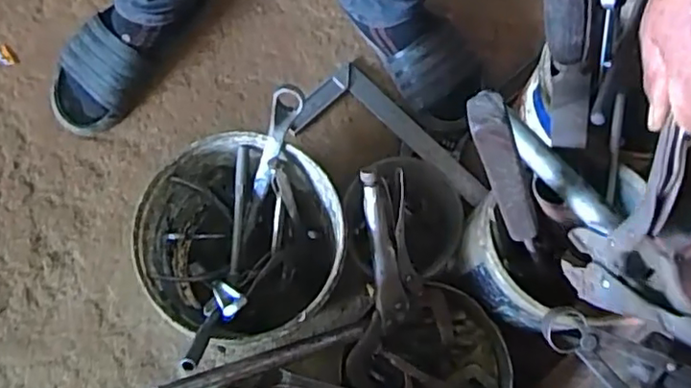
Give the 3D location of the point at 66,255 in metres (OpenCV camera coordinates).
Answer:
(-0.341, 0.076, 0.754)

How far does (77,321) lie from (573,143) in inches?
23.13

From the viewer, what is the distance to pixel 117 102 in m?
0.773

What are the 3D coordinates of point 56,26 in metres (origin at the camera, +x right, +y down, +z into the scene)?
(-0.391, -0.226, 0.834)

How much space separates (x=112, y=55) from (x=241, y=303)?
0.387 metres

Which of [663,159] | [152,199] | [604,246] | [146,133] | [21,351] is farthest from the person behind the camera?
[146,133]

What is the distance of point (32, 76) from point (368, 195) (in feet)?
1.676

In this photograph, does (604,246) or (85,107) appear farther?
(85,107)

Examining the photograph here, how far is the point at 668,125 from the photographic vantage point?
36.8 cm

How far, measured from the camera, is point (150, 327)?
740 mm

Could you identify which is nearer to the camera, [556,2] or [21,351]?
[556,2]

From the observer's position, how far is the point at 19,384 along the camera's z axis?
71.5 cm

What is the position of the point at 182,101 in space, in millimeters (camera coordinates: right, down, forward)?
(-214, -122, 812)

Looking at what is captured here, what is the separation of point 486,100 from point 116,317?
1.769ft

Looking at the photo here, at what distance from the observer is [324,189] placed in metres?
0.617

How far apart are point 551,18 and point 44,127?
651mm

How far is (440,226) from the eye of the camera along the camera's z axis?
0.769 m

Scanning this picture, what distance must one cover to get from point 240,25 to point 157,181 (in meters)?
0.328

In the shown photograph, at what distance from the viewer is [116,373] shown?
725mm

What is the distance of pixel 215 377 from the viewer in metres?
0.534

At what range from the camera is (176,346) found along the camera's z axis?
73.3cm

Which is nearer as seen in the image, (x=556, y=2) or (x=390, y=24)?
(x=556, y=2)

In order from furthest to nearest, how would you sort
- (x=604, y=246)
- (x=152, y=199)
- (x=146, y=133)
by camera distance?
1. (x=146, y=133)
2. (x=152, y=199)
3. (x=604, y=246)
